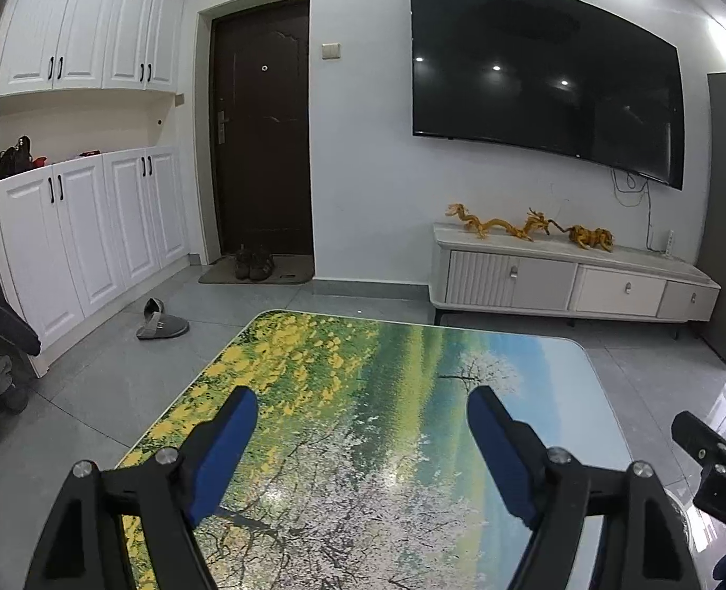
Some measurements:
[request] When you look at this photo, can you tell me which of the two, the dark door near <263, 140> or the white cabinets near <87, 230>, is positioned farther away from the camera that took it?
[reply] The dark door
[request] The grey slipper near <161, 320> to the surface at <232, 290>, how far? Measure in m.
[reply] 0.54 metres
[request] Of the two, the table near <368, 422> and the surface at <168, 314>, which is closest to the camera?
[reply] The table near <368, 422>
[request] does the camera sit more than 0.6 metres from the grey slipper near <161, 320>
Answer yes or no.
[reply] Yes
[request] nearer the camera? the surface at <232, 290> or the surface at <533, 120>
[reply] The surface at <533, 120>
